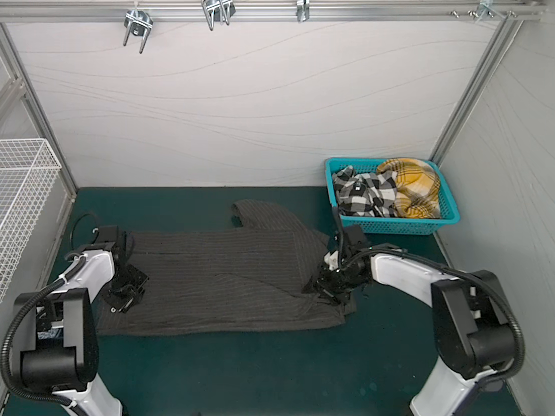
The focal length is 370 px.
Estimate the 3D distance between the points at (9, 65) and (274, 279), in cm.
87.2
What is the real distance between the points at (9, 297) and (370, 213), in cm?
91.0
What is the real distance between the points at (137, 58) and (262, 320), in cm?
73.4
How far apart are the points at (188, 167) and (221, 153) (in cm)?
11.8
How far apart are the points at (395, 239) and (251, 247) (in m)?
0.433
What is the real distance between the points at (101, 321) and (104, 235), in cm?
25.8
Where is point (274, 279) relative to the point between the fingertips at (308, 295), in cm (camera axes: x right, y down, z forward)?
-8.2, -3.2, 6.1
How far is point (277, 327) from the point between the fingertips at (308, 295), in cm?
11.6
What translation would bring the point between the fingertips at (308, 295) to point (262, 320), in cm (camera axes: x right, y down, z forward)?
-12.2, 5.6, -2.9
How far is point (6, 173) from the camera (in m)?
0.826
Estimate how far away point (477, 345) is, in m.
0.492
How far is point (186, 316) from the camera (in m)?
0.935
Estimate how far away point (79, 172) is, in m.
1.221
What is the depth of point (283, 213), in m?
1.144
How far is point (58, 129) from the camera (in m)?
1.094
